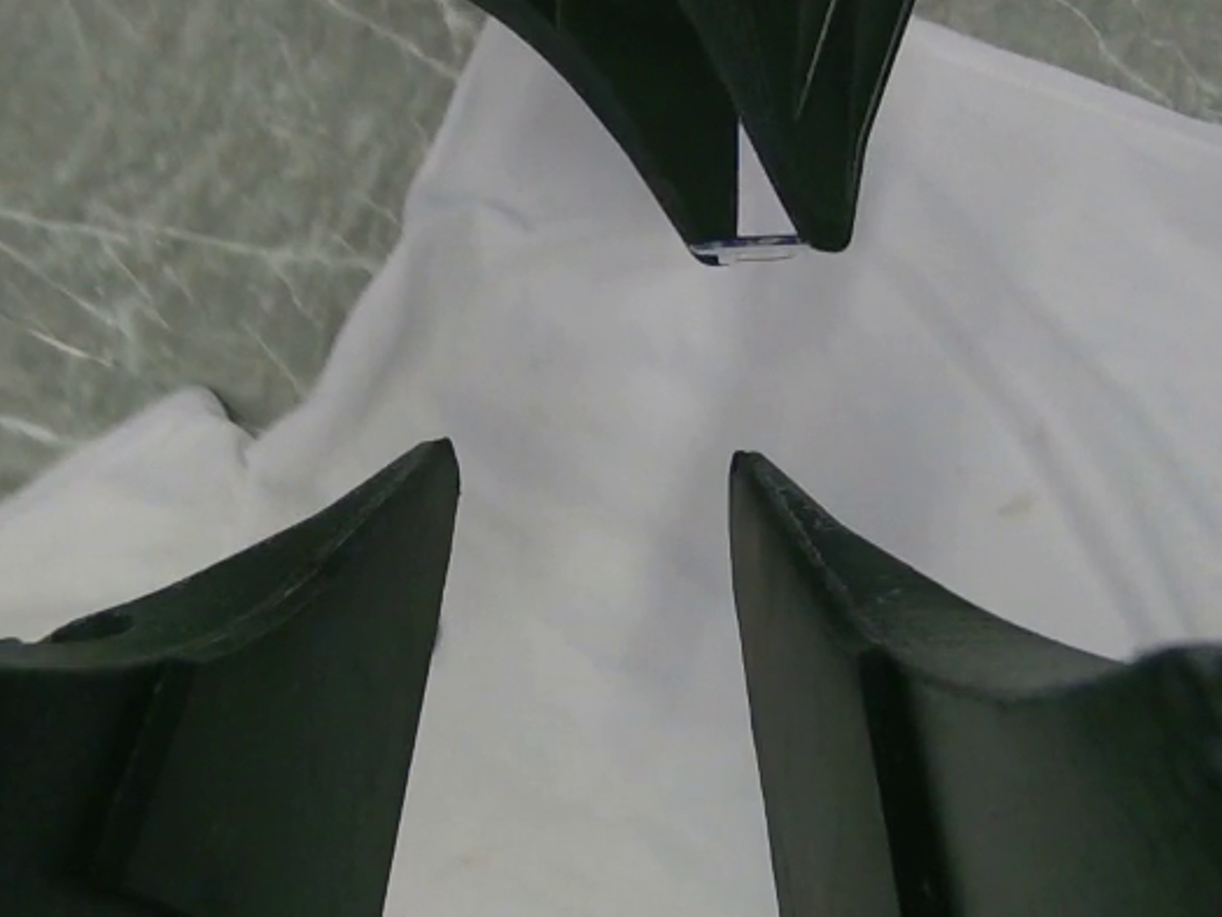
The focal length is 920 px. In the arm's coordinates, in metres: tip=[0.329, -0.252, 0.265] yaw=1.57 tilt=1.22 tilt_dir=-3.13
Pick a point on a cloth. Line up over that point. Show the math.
Cloth: pixel (1052, 386)
Where the gripper would land: (628, 600)
Offset right in the picture ≈ 0.188 m
Offset up in the picture ≈ 0.094 m
Picture right, in the arm's axes = (cos(yaw), sin(yaw)) = (cos(1.57), sin(1.57)) = (0.001, 1.000)
Picture up, in the arm's axes = (-sin(yaw), cos(yaw)) = (-1.000, 0.001)
Move = offset right × picture right + offset up × picture up = 0.188 × (0.001, 1.000) + 0.094 × (-1.000, 0.001) = (-0.094, 0.188) m
New position = tip + move = (0.329, -0.252) + (-0.094, 0.188) = (0.235, -0.064) m
Distance to move = √((-0.094)² + 0.188²) = 0.210 m
Lined up before the move (within 0.02 m)? 0.210 ≥ 0.02, so no
